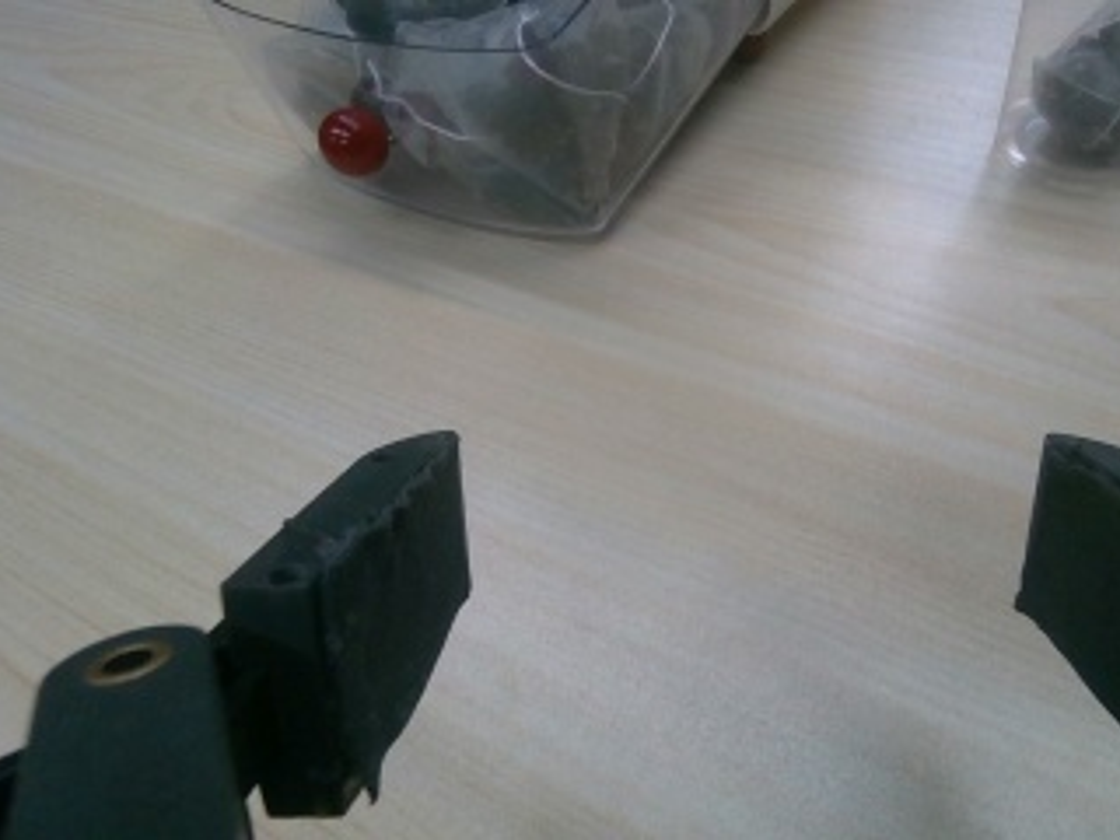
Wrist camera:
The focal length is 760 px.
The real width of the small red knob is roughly 1.6 cm.
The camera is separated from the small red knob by 19.4 cm.
